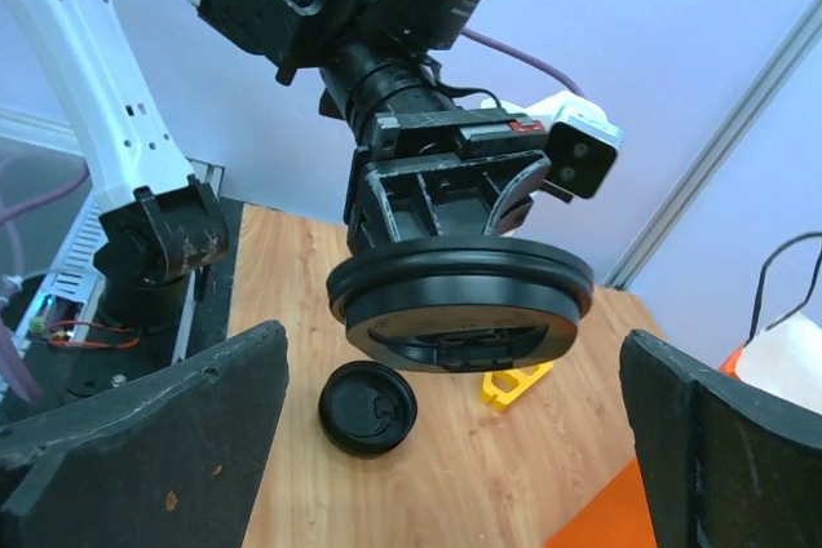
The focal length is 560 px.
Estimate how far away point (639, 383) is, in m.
0.13
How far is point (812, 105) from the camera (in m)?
0.82
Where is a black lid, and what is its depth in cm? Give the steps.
Position in the image: (368, 397)
Edge pixels: (324, 387), (409, 430)
Apparent size = sqrt((409 - 324)**2 + (430 - 387)**2) = 95 px
True size ~ 9.1 cm
Distance = focal length * true size / apparent size = 560 * 9.1 / 95 = 53.6 cm
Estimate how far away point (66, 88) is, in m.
0.41
